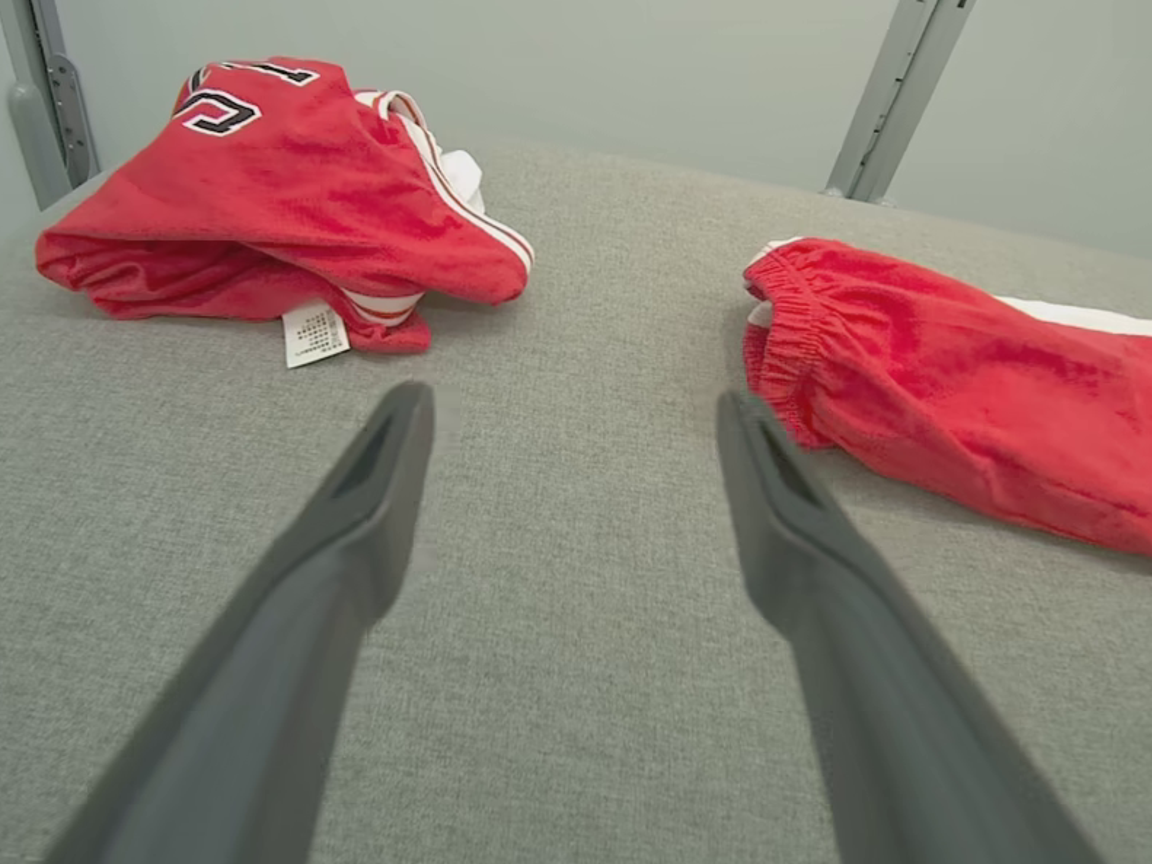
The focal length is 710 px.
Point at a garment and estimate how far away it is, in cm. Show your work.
Location: (284, 204)
Opposite edges: (110, 176), (507, 226)
Span in the image = sqrt((507 - 110)^2 + (226 - 176)^2) = 400 px
True span: about 16.4 cm
Distance = focal length * true span / span in the image = 710 * 16.4 / 400 = 29.1 cm
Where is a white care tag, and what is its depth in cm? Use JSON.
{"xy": [310, 321], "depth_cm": 29.9}
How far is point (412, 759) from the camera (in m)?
0.20
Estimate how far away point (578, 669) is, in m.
0.22
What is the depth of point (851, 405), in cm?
26.1
